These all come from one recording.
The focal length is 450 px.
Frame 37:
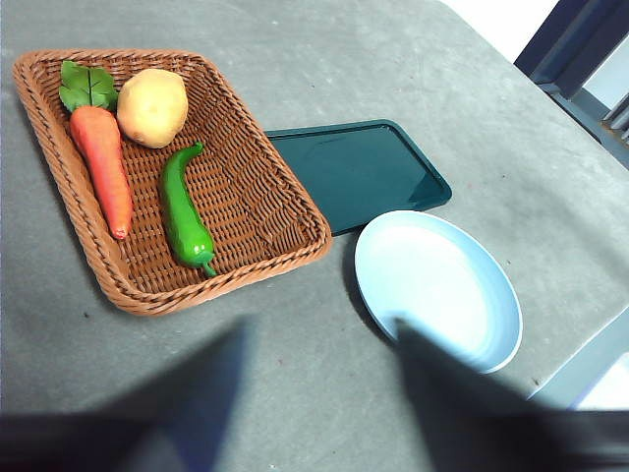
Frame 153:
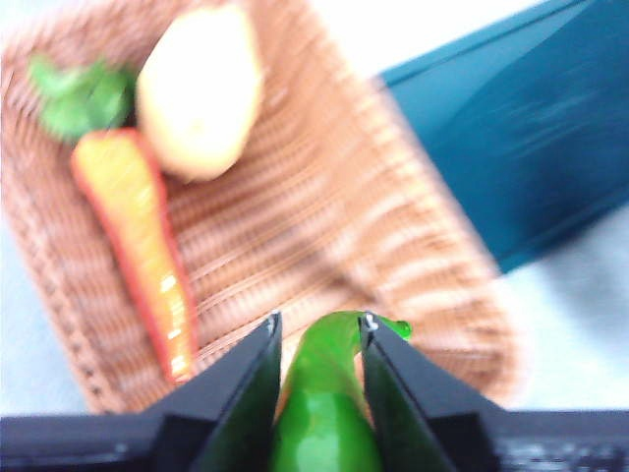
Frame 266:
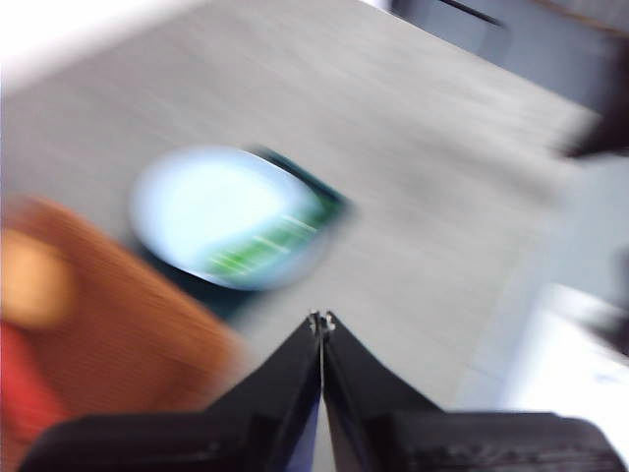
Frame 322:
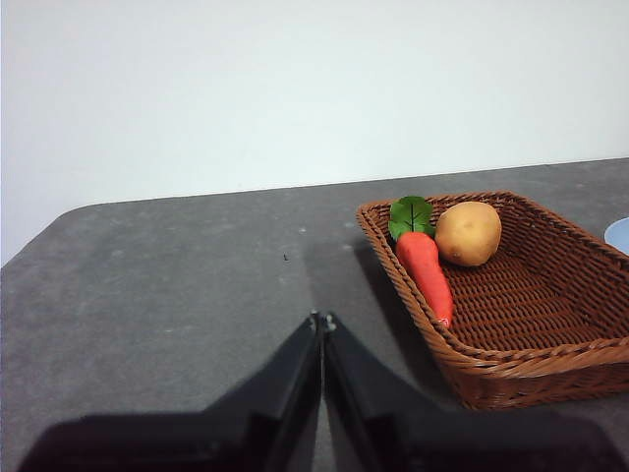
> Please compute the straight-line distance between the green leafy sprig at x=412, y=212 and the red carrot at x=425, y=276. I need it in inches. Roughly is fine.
About 4 inches
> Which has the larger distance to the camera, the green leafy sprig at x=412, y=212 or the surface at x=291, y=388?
The green leafy sprig at x=412, y=212
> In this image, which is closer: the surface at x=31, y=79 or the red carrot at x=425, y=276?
The red carrot at x=425, y=276
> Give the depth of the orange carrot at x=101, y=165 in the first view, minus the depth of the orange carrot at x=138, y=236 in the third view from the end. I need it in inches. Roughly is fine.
5 inches
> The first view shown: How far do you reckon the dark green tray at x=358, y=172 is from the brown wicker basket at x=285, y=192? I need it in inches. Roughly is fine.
About 7 inches
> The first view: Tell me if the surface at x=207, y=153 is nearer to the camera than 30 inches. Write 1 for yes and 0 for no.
1
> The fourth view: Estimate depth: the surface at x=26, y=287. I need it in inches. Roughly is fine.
About 19 inches
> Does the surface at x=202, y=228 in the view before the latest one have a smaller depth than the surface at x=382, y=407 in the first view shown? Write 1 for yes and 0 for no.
0
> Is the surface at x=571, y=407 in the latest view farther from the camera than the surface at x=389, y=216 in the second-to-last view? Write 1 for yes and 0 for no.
0
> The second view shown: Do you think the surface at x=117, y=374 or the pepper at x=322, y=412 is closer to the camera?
The pepper at x=322, y=412
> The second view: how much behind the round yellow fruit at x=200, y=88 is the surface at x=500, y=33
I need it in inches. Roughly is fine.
About 4 inches
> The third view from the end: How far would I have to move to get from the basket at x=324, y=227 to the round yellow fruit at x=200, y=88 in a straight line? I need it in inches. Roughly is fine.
About 4 inches
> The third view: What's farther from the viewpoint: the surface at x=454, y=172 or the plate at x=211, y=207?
The surface at x=454, y=172
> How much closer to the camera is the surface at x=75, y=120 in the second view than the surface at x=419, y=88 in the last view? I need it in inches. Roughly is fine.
20 inches
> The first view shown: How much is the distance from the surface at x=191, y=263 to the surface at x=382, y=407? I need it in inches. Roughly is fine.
About 8 inches
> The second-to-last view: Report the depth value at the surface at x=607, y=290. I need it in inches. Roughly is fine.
About 24 inches
